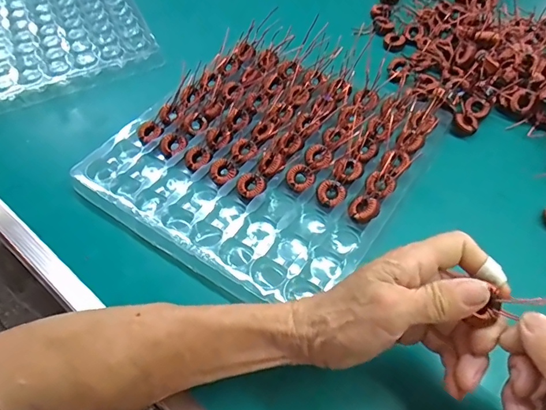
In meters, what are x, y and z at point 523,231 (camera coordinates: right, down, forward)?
(0.227, 0.024, 0.385)

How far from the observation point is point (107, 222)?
1.344 ft

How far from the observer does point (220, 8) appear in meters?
0.650

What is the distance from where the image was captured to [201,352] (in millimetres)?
274

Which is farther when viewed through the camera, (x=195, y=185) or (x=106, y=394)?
(x=195, y=185)

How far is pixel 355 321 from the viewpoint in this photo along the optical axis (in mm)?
246

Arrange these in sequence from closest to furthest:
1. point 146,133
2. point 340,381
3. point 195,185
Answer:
point 340,381, point 195,185, point 146,133

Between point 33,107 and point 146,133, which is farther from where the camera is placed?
point 33,107

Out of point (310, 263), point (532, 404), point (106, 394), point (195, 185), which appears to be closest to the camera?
point (532, 404)

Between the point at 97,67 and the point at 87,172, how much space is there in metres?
0.192

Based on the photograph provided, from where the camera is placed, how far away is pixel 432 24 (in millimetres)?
554

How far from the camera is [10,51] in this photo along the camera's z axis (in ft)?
1.899

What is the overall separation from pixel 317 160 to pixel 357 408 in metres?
0.225

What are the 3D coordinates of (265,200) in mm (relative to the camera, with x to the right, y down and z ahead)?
(-7, -5, 398)

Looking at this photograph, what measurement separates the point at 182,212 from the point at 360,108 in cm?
21.8

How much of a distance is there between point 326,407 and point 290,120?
27.9cm

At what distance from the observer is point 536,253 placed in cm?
37.0

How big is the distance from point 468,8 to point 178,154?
0.444 m

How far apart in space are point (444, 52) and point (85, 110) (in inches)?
17.27

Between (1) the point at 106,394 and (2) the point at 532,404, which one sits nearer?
(2) the point at 532,404

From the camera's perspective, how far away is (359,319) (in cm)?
24.4

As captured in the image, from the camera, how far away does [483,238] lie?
38.9cm

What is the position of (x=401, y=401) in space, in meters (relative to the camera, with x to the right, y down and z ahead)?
(0.093, 0.142, 0.307)
